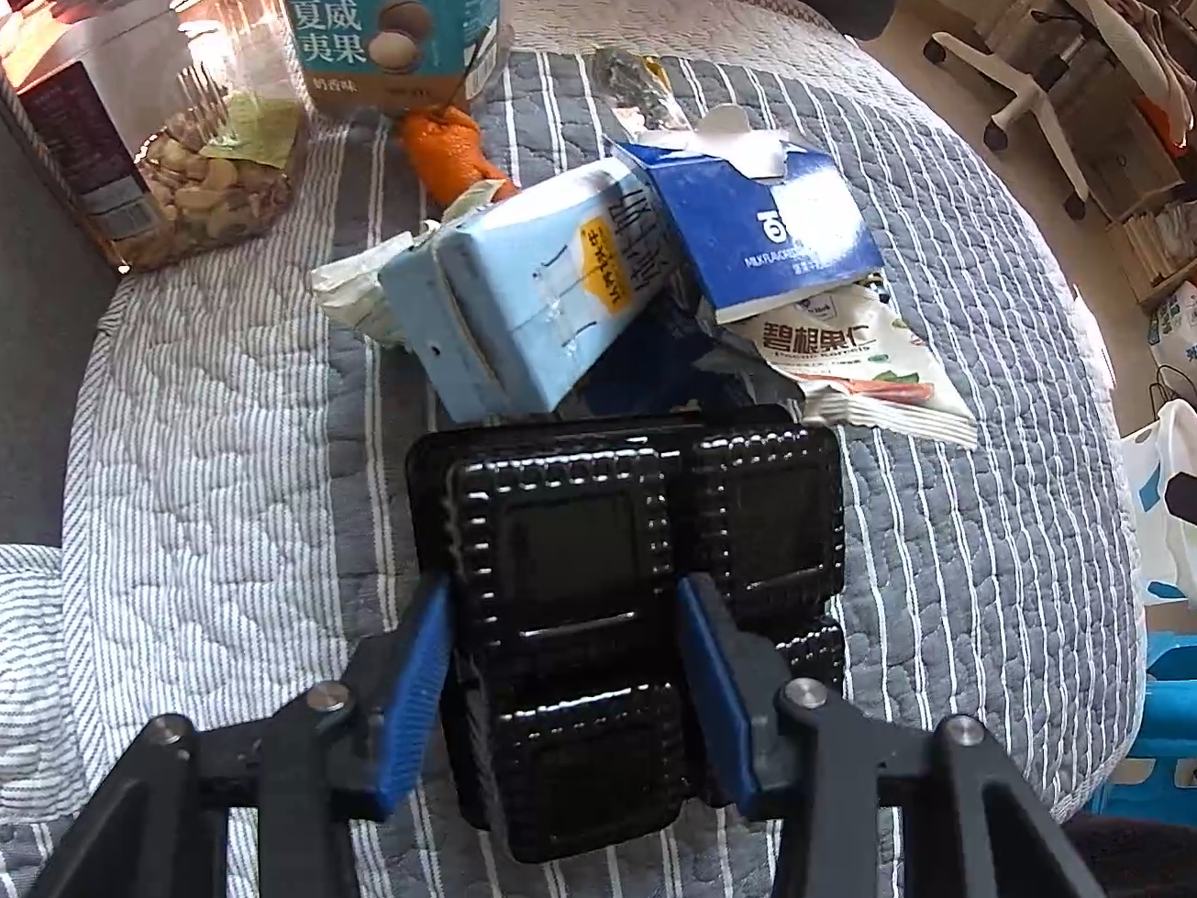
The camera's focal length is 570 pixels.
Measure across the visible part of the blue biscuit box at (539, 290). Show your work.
Actual span ≈ 4.8 cm
Endpoints: (500, 202), (578, 378)
Span in the image = √((578 - 500)² + (378 - 202)²) = 193 px
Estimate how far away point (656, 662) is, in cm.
12.1
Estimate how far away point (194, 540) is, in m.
0.17
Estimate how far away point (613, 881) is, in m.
0.16
